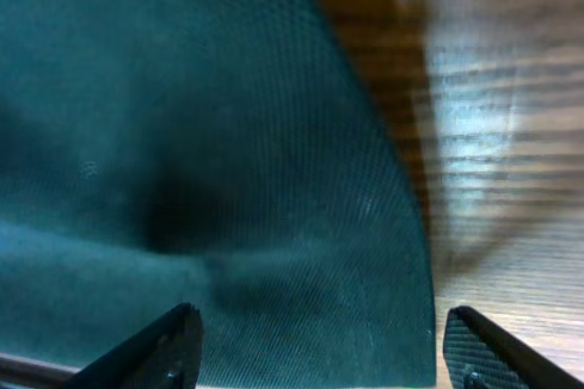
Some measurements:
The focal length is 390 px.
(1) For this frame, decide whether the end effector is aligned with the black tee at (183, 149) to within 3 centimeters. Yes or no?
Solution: No.
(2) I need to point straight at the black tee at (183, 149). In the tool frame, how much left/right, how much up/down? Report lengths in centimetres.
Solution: Move the gripper 2.9 centimeters to the left and 4.4 centimeters up.
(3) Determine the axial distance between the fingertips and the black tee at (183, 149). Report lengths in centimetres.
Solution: 0.5 centimeters along the approach axis.
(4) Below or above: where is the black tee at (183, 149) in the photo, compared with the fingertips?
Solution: The black tee at (183, 149) appears above the fingertips in the photo.
